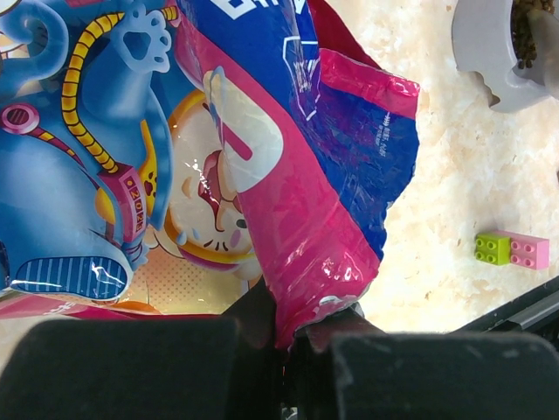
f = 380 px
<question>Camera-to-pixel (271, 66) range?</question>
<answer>Pixel (271, 66) sits 9.5 cm from the camera.</answer>
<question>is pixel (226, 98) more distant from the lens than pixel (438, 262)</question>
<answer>Nope.</answer>
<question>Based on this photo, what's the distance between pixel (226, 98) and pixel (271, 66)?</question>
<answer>Pixel (271, 66) lies at a distance from pixel (226, 98) of about 1.4 cm.</answer>
